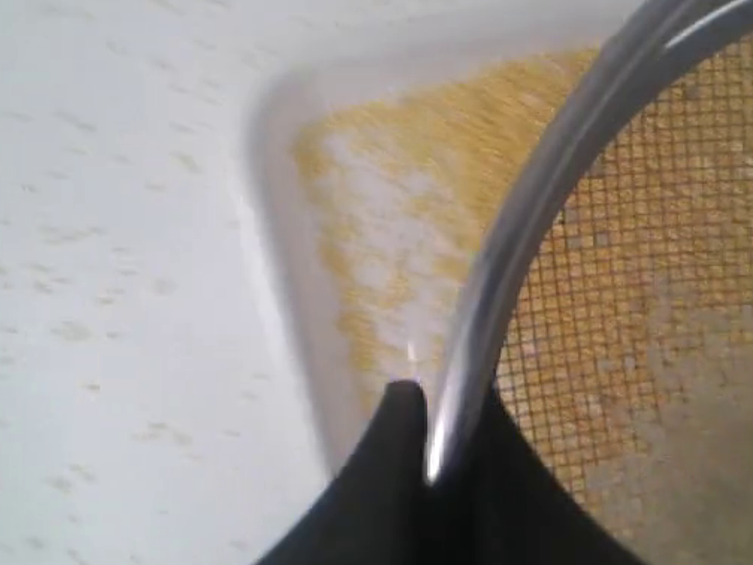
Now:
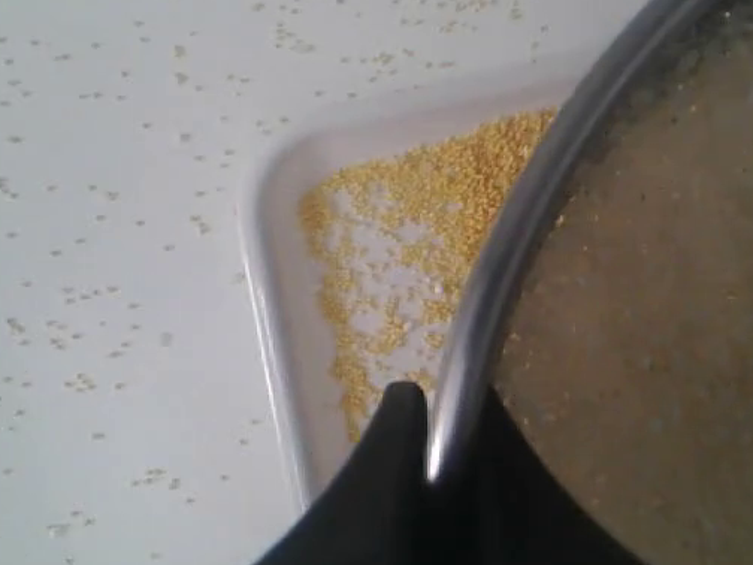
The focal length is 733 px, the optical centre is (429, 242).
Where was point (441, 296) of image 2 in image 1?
[453, 252]
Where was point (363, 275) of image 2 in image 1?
[367, 225]
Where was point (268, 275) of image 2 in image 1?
[270, 221]
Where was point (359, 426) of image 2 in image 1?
[362, 381]
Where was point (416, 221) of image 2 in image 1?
[422, 171]
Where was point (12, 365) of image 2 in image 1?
out of view
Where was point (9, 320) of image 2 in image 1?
out of view
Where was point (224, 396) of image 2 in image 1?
[220, 346]
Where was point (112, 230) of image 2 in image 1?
[99, 165]
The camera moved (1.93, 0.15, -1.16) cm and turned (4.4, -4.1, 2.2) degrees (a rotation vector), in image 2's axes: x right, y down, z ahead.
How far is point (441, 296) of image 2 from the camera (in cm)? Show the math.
Match in image 1: (453, 252)
Lens distortion: small
With the camera's turn undone = (453, 252) rotated by (-4.4, 4.1, -2.2) degrees = (507, 307)
Parallax in x = 507 - 441 = 66 px
Pixels from centre = 507 - 429 = 78 px
Depth = (focal length * move right - pixels from centre * move ahead) / parallax = (733 * 1.93 - 78 * (-1.16)) / 66 = (1414.69 - (-90.48)) / 66 = 1505.17 / 66 = 22.8 cm
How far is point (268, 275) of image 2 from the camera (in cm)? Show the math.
Match in image 1: (270, 221)
Lens distortion: small
With the camera's turn undone = (270, 221) rotated by (-4.4, 4.1, -2.2) degrees = (324, 282)
Parallax in x = 324 - 268 = 56 px
Pixels from centre = 324 - 429 = -105 px
Depth = (focal length * move right - pixels from centre * move ahead) / parallax = (733 * 1.93 - (-105) * (-1.16)) / 56 = (1414.69 - 121.8) / 56 = 1292.89 / 56 = 23.1 cm
